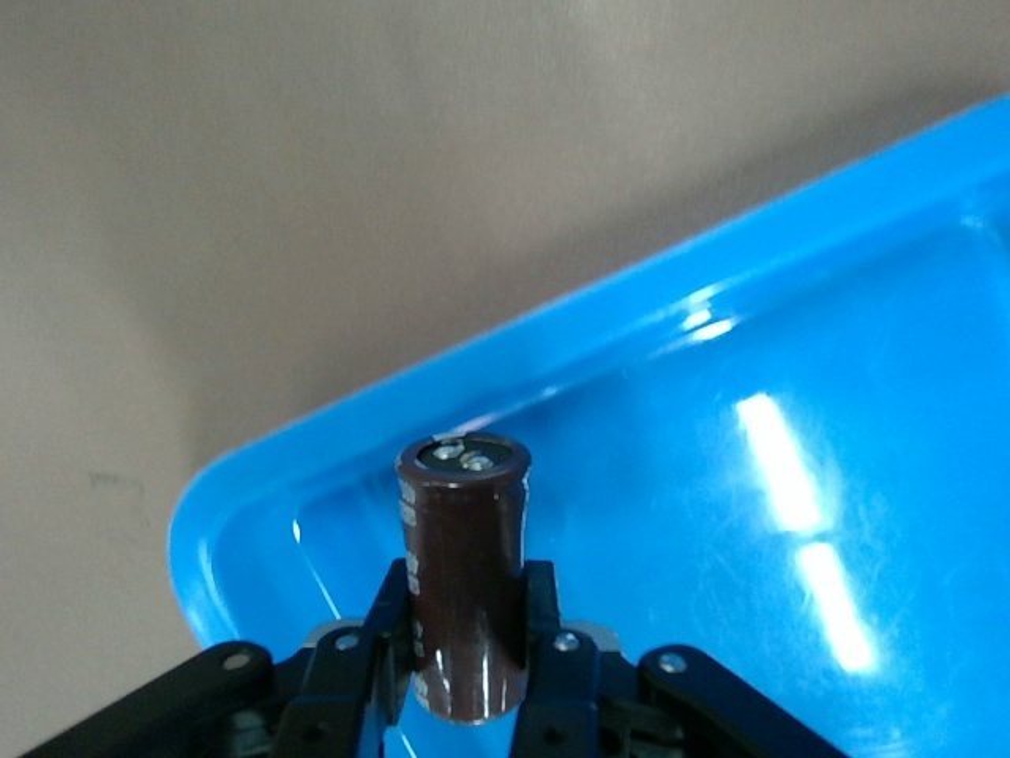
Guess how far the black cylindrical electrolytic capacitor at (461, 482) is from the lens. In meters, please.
~0.12 m.
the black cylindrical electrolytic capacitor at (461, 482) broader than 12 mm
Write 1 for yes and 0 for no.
1
